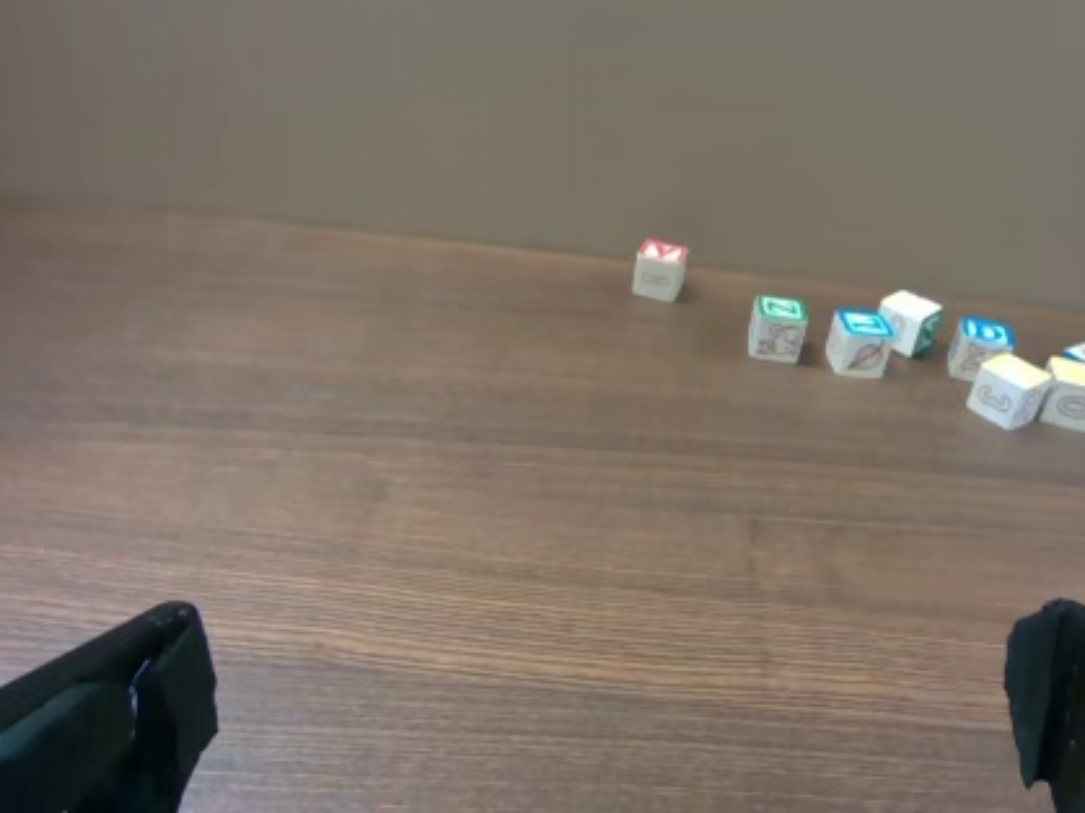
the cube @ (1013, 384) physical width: 3.9 centimeters
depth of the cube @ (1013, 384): 47.3 centimeters
